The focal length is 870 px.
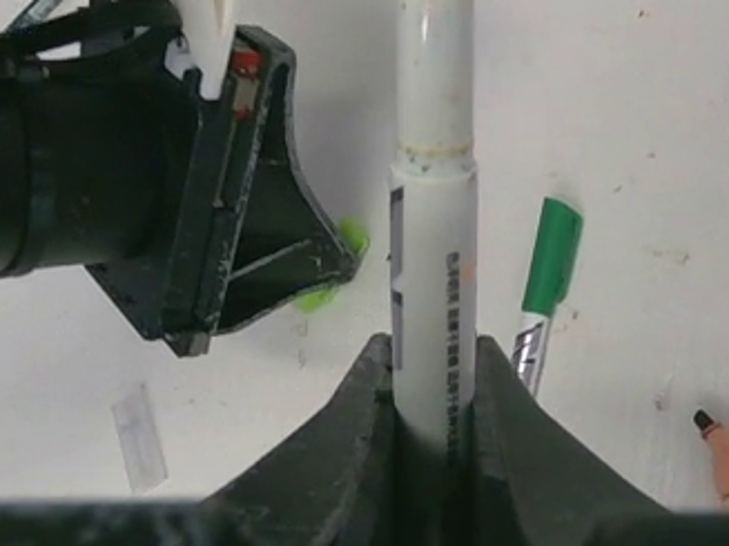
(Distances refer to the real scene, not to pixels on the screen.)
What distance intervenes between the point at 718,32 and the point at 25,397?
350 mm

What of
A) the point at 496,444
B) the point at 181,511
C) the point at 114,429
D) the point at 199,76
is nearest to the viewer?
the point at 181,511

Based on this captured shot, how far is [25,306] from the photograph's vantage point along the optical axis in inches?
17.59

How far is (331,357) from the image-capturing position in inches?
13.75

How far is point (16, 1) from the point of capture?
50.7cm

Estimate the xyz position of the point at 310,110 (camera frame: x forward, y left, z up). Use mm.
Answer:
(382, 23, 71)

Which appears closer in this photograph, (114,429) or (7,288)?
(114,429)

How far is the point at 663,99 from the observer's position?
0.989ft

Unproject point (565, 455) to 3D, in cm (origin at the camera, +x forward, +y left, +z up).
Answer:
(9.2, -2.1, -2.0)

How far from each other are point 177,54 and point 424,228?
0.161 meters

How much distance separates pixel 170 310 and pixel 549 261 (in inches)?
5.08

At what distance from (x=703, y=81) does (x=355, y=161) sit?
142 millimetres

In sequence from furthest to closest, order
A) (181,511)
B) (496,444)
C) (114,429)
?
(114,429), (496,444), (181,511)

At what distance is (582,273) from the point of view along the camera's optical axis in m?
0.303

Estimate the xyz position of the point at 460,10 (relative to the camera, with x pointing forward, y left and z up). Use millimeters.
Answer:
(87, -10, 27)

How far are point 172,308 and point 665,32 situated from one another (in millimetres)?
198

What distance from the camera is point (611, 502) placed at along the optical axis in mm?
78

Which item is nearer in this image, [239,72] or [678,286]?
[239,72]

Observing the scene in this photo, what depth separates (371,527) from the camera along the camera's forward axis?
0.079 meters

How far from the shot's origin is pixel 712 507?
0.266 metres

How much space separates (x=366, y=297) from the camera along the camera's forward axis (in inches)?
13.67

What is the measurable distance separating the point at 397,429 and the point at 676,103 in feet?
0.759

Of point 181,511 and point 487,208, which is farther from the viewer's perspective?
point 487,208
